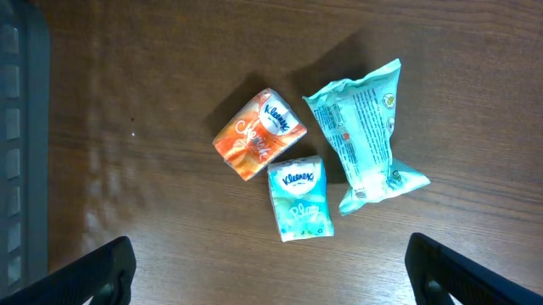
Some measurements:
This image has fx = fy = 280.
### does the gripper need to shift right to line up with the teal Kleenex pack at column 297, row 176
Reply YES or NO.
YES

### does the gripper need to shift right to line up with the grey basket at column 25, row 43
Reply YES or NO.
NO

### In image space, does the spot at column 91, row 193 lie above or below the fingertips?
above

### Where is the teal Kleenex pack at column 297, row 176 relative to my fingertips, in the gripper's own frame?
right by 2.3 cm, down by 5.7 cm and forward by 14.6 cm

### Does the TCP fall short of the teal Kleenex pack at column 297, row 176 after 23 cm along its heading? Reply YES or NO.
NO

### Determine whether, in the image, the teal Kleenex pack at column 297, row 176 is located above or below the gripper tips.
above

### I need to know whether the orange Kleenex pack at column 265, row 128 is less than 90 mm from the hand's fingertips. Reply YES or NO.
NO

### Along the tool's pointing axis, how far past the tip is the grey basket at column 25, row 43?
~20.2 cm

